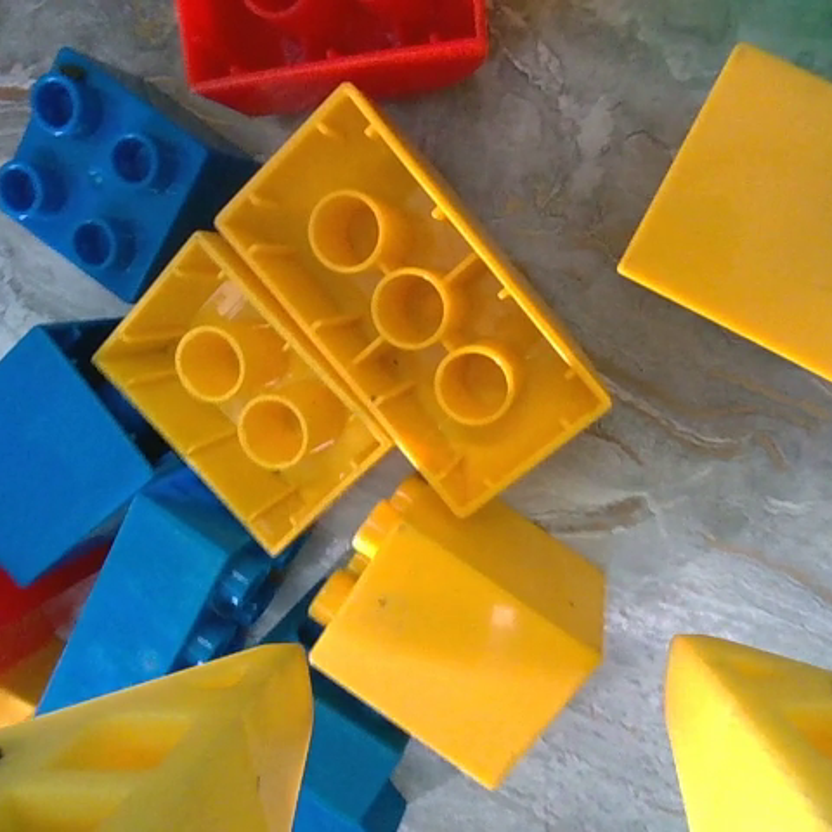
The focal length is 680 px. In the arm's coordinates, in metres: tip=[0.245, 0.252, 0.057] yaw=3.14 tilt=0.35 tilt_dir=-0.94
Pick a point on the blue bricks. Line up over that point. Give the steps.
Blue bricks: pixel (167, 598)
Where the gripper would land: (504, 632)
Offset right in the picture ~ -0.059 m
Offset up in the picture ~ 0.002 m
Picture right, in the arm's axes = (cos(yaw), sin(yaw)) = (cos(3.14), sin(3.14)) = (-1.000, 0.002)
Picture up, in the arm's axes = (-sin(yaw), cos(yaw)) = (-0.002, -1.000)
Move = offset right * picture right + offset up * picture up = -0.059 * (-1.000, 0.002) + 0.002 * (-0.002, -1.000) = (0.059, -0.002) m
Goal = tip + move = (0.245, 0.252) + (0.059, -0.002) = (0.304, 0.250) m
Distance to move = sqrt(0.059**2 + (-0.002)**2) = 0.059 m
Lined up before the move (within 0.02 m)? 0.059 >= 0.02, so no
